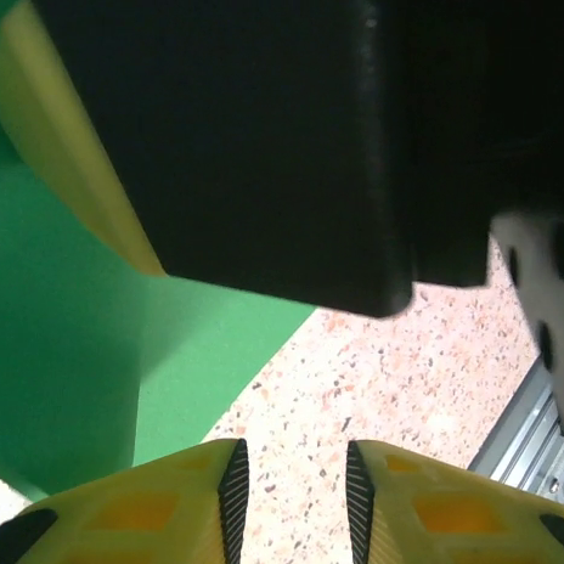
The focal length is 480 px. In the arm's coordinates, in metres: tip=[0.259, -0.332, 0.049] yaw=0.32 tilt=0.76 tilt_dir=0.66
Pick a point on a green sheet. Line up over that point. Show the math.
Green sheet: at (65, 367)
Where the gripper would land: (201, 397)
Offset right in the picture ≈ -0.030 m
Offset up in the picture ≈ 0.016 m
Picture right, in the arm's axes = (cos(yaw), sin(yaw)) = (cos(0.32), sin(0.32)) = (0.949, 0.315)
Picture up, in the arm's axes = (-sin(yaw), cos(yaw)) = (-0.315, 0.949)
Move = offset right × picture right + offset up × picture up = -0.030 × (0.949, 0.315) + 0.016 × (-0.315, 0.949) = (-0.034, 0.006) m
Goal = tip + move = (0.259, -0.332) + (-0.034, 0.006) = (0.225, -0.326) m
Distance to move = √((-0.034)² + 0.006²) = 0.035 m
Already lined up (within 0.02 m)? 0.035 ≥ 0.02, so no
